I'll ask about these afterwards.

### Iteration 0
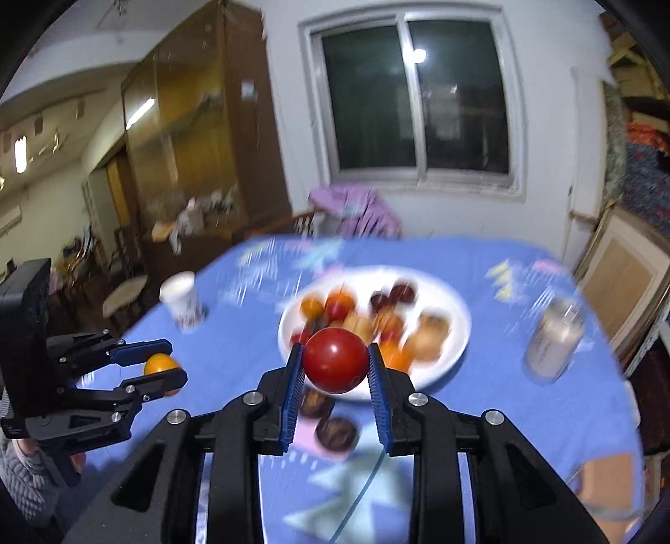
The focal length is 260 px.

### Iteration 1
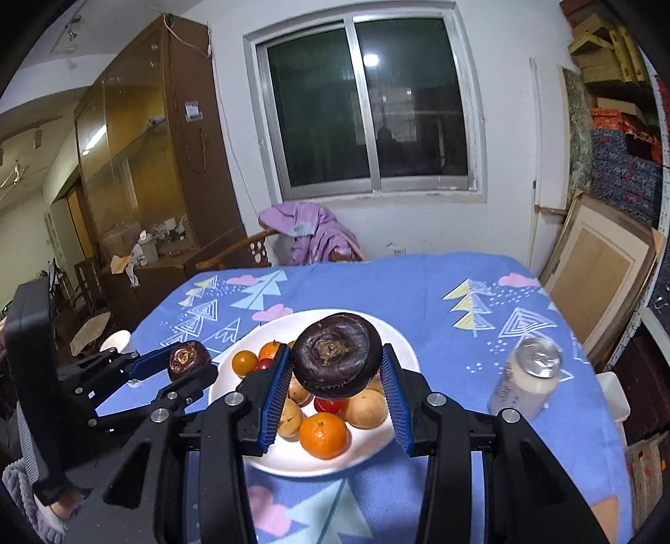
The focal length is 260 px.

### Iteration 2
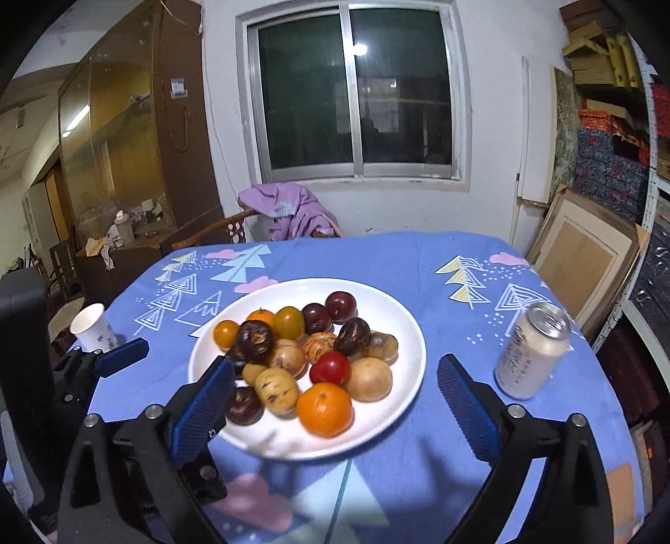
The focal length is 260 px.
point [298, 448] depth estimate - 18.0 centimetres
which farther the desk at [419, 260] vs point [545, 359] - the desk at [419, 260]
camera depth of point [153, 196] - 115.3 centimetres
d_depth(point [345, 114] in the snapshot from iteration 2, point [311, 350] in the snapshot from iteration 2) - 90.0 centimetres
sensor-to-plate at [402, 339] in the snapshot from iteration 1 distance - 31.7 centimetres
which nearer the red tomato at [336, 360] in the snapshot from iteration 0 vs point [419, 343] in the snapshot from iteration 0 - the red tomato at [336, 360] in the snapshot from iteration 0
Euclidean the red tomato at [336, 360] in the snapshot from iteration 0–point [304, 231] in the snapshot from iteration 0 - 124.1 centimetres
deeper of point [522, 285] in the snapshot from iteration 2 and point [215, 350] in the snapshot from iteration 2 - point [522, 285] in the snapshot from iteration 2
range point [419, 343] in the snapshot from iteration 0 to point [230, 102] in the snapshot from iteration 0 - 130.1 centimetres
